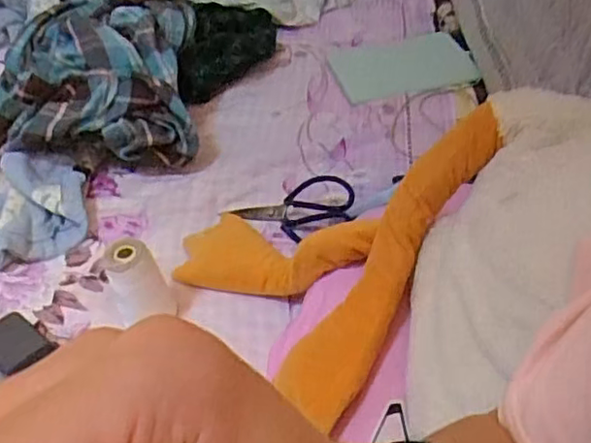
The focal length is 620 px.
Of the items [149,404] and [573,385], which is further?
[573,385]

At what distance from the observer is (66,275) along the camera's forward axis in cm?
79.0

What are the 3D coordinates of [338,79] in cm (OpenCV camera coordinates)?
(8.4, -27.5, 121.6)

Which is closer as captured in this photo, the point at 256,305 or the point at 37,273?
the point at 256,305

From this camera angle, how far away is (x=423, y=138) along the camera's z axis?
998mm

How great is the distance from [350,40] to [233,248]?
0.702m

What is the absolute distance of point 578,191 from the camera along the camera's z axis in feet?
1.378

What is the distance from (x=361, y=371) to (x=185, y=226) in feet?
1.386

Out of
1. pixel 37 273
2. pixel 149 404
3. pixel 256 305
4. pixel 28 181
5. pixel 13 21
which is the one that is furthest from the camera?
pixel 13 21

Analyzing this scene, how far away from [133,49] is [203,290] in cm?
40.7

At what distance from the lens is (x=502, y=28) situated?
106.8 centimetres

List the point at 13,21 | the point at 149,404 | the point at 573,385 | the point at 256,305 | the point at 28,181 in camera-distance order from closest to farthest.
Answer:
the point at 149,404
the point at 573,385
the point at 256,305
the point at 28,181
the point at 13,21

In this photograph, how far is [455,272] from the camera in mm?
493

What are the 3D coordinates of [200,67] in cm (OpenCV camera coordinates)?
(-16.3, -26.6, 110.9)

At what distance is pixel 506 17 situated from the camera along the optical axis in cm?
104.9

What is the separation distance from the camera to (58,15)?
1.044 m

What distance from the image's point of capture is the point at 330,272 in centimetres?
65.1

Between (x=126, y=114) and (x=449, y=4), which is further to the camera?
(x=449, y=4)

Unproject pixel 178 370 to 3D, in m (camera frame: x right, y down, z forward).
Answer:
(-0.022, 0.028, 0.117)

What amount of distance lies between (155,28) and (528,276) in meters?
0.775

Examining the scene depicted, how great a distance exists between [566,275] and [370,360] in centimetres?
20.5

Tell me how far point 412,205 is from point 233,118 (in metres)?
0.576

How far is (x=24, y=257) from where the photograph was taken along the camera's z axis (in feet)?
2.679
